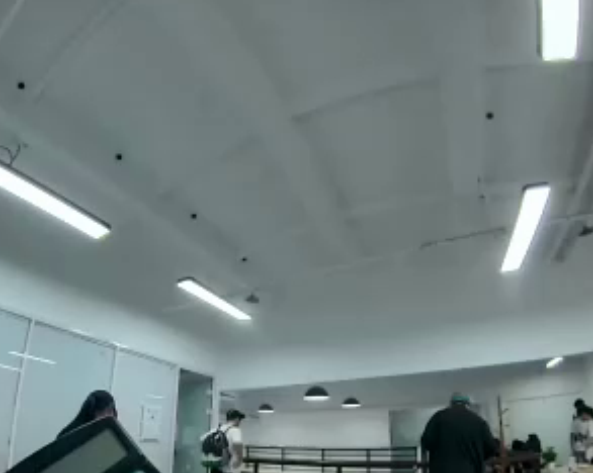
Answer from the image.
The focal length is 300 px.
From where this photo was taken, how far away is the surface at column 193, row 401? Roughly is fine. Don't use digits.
Four hundred nineteen centimetres
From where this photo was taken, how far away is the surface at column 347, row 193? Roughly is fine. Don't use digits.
Three hundred fifty-four centimetres
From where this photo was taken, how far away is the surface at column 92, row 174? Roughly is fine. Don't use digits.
Two hundred eighty-three centimetres
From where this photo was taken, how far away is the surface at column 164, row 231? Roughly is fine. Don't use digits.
Three hundred sixty-one centimetres
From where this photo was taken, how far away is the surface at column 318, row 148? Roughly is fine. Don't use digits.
Three hundred six centimetres
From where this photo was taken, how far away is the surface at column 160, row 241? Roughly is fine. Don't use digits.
Three hundred seventy-four centimetres
